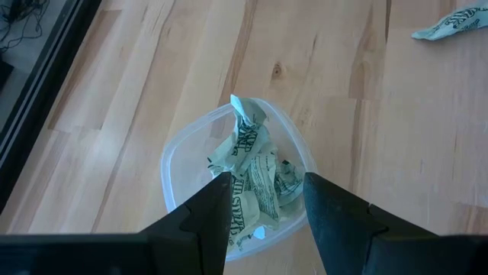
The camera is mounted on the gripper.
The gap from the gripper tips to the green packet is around 18.6 cm.
